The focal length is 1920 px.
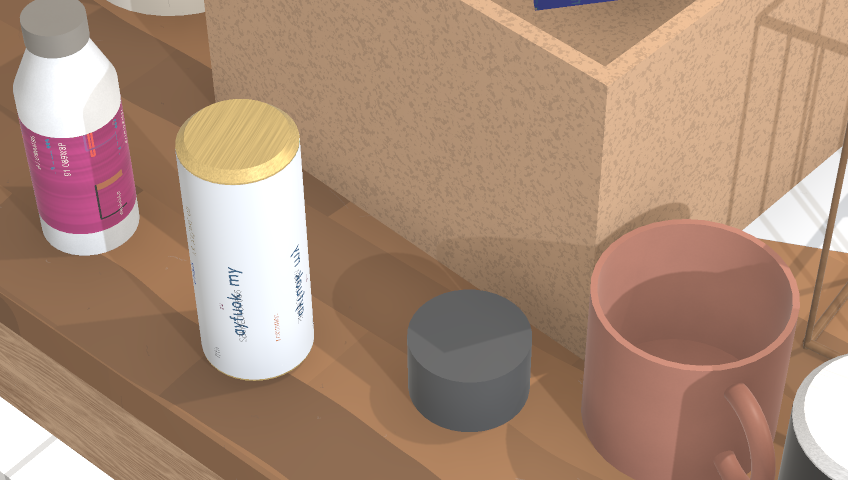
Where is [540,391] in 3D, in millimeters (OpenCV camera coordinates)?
(54, 70, 888)

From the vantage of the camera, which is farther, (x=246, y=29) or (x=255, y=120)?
(x=246, y=29)

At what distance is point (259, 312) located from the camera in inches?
33.71

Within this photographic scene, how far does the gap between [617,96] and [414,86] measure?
124 mm

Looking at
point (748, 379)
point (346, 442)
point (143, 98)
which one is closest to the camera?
point (748, 379)

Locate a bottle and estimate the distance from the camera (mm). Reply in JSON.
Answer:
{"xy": [74, 132], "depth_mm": 895}

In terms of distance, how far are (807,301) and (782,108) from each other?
94 millimetres

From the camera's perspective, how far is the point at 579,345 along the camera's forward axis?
0.897 m

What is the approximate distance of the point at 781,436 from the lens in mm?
868

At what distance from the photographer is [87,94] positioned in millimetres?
888

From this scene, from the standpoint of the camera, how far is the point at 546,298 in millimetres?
896

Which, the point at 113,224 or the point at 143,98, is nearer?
the point at 113,224

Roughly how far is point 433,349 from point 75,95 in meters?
0.203

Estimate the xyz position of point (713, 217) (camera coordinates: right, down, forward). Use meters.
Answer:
(0.140, -0.011, 0.926)

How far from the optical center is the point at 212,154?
31.73 inches

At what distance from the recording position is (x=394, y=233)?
961mm

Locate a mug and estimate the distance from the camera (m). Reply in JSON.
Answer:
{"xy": [688, 320], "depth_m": 0.894}

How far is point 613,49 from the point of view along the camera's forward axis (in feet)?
3.466

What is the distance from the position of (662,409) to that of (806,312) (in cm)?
14.2
